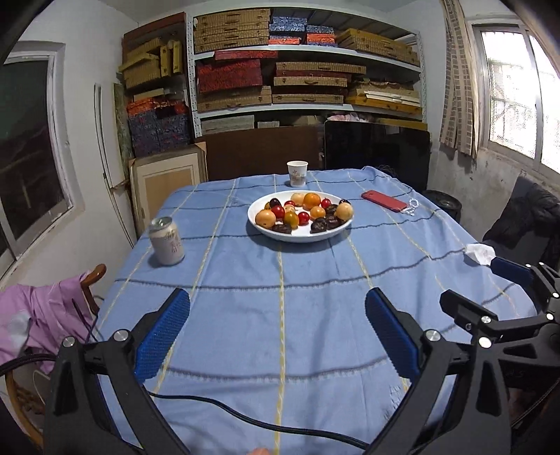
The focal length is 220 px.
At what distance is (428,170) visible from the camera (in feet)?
4.955

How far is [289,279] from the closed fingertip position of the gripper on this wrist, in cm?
24.3

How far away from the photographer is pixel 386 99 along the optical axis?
1.278 m

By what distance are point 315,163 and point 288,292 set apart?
1351mm

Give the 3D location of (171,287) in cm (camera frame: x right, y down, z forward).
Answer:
(-19.5, 10.4, 35.4)

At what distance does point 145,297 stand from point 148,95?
66.77 inches

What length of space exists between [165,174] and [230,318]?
1425 mm

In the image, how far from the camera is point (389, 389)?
17.5 cm

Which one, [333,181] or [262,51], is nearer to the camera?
[333,181]

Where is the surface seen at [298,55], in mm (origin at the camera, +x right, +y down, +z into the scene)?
(162, -1305, 1201)

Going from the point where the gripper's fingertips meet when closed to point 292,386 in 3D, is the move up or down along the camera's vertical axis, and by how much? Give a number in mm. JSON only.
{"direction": "down", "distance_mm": 145}

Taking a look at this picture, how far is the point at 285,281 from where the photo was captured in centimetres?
36.5

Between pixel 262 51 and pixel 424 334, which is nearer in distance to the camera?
pixel 424 334

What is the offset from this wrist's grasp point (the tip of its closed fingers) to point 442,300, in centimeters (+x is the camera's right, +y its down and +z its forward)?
(12.6, 1.8, -1.0)

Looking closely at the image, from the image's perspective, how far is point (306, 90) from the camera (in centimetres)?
131.2

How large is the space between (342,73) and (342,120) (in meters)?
0.405

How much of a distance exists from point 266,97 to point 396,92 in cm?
107.5

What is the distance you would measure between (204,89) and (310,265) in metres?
1.361

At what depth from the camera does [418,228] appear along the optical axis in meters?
0.469

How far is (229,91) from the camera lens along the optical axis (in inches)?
48.43

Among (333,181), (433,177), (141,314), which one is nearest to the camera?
(141,314)

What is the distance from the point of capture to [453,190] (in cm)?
132.2

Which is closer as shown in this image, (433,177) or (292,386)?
(292,386)

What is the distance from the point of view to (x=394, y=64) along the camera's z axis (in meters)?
1.178

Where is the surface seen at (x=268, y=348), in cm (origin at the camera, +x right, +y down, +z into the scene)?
(-1.1, 15.4, 25.4)

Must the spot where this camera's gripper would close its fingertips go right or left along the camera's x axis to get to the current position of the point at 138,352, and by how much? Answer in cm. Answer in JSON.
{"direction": "left", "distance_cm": 5.1}

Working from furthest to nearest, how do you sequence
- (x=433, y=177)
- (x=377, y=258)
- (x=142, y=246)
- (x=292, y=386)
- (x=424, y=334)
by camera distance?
(x=433, y=177), (x=142, y=246), (x=377, y=258), (x=292, y=386), (x=424, y=334)
